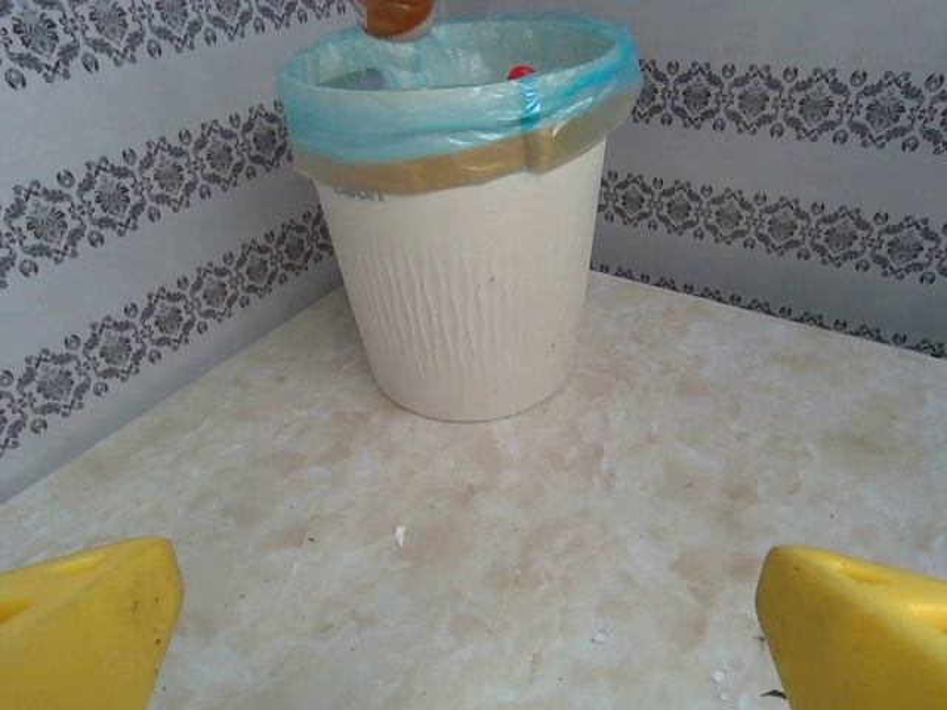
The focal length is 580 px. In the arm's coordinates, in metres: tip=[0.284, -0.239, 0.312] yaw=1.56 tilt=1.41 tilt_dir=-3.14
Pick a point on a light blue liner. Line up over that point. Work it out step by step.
Light blue liner: at (443, 110)
Going straight down, the gripper lands: below the image
Offset right in the image ≈ -0.017 m
Offset up in the image ≈ 0.326 m
Image right, in the arm's axes = (cos(yaw), sin(yaw)) = (cos(1.56), sin(1.56)) = (0.011, 1.000)
Image up, in the arm's axes = (-sin(yaw), cos(yaw)) = (-1.000, 0.011)
Move = offset right × image right + offset up × image up = -0.017 × (0.011, 1.000) + 0.326 × (-1.000, 0.011) = (-0.326, -0.013) m
Target = tip + move = (0.284, -0.239) + (-0.326, -0.013) = (-0.042, -0.252) m
Distance to move = √((-0.326)² + (-0.013)²) = 0.326 m
Lined up to begin with (within 0.02 m)? 0.326 ≥ 0.02, so no
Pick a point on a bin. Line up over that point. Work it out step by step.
Bin: at (465, 296)
Going straight down, the gripper lands: below the image
Offset right in the image ≈ -0.012 m
Offset up in the image ≈ 0.343 m
Image right, in the arm's axes = (cos(yaw), sin(yaw)) = (cos(1.56), sin(1.56)) = (0.011, 1.000)
Image up, in the arm's axes = (-sin(yaw), cos(yaw)) = (-1.000, 0.011)
Move = offset right × image right + offset up × image up = -0.012 × (0.011, 1.000) + 0.343 × (-1.000, 0.011) = (-0.343, -0.008) m
Target = tip + move = (0.284, -0.239) + (-0.343, -0.008) = (-0.059, -0.247) m
Distance to move = √((-0.343)² + (-0.008)²) = 0.343 m
Lined up to begin with (within 0.02 m)? 0.343 ≥ 0.02, so no
